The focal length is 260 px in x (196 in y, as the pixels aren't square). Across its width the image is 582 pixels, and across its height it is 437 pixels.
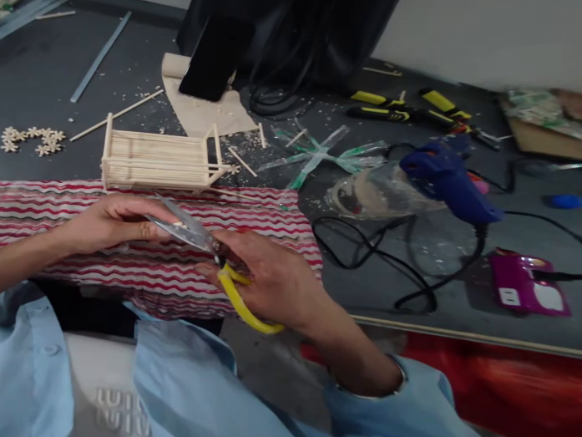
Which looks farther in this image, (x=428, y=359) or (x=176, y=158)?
(x=428, y=359)

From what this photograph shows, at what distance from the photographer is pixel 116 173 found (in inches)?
10.11

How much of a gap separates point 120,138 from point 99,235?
0.585 ft

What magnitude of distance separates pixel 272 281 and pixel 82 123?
35.1 cm

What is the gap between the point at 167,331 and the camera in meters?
0.271

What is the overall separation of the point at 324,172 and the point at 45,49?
0.518m

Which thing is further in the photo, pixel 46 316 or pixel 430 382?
pixel 430 382

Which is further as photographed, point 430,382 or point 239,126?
point 239,126

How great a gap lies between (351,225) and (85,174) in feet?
1.269

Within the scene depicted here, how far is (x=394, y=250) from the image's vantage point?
1.677ft

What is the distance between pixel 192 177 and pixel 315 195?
0.209 metres

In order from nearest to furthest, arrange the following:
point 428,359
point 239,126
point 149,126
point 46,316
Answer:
1. point 46,316
2. point 149,126
3. point 239,126
4. point 428,359

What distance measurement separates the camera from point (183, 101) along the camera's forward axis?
0.381 metres

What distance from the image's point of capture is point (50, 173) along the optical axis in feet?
0.792

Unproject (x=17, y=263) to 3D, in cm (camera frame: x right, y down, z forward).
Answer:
(-23.7, 6.3, 17.2)

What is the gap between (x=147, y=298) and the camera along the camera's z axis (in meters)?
0.292

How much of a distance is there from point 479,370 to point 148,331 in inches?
35.71

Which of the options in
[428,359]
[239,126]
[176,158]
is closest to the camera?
[176,158]

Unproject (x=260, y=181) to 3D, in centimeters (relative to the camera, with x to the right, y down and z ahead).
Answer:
(-3.8, -7.1, 41.8)

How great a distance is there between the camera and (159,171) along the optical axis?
0.288 meters

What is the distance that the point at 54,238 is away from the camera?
185 millimetres

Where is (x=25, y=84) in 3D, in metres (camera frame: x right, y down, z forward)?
(-0.347, -0.261, 0.244)

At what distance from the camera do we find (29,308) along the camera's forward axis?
19.2 cm
